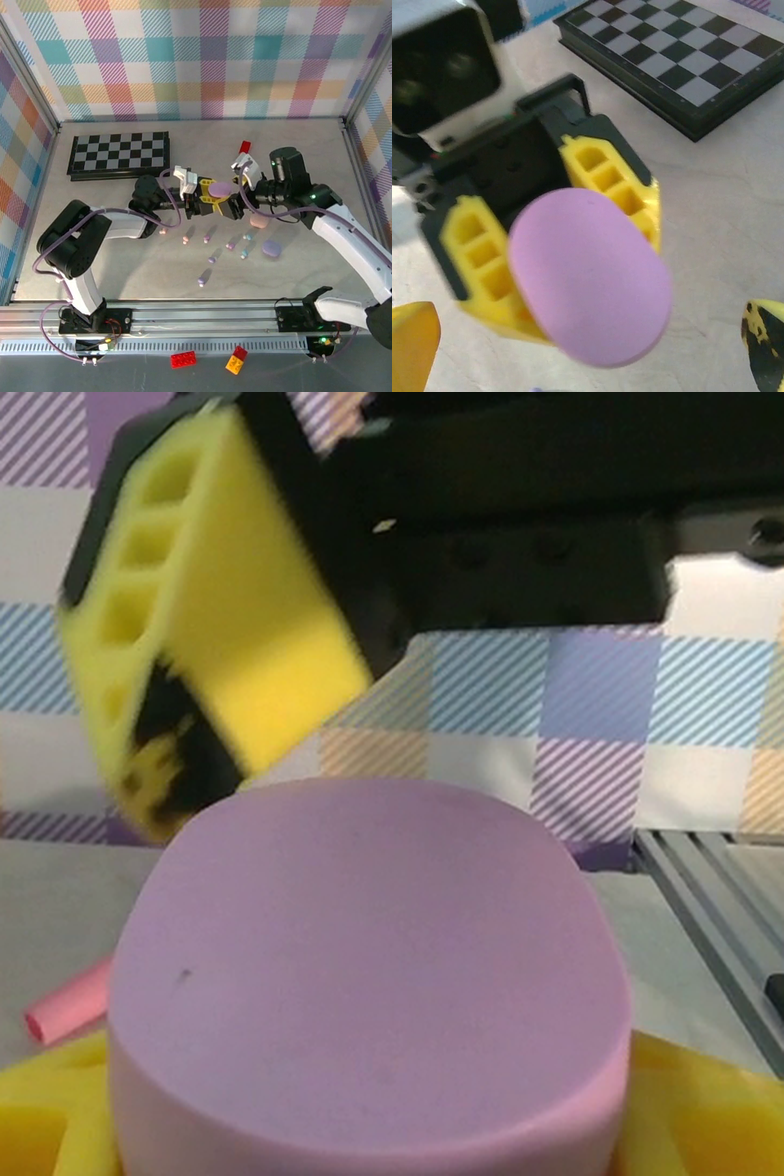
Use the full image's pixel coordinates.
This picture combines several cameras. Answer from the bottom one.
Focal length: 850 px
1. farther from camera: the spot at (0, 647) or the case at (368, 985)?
I think the spot at (0, 647).
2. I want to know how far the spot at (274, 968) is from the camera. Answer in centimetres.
Approximately 6.2 cm.
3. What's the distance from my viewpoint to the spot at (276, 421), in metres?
The depth is 0.131 m.
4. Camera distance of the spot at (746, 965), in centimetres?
53.2 cm.
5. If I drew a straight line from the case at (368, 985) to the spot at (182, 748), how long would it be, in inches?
Approximately 2.6 in.
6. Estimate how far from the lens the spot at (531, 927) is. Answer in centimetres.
Depth: 7.1 cm.
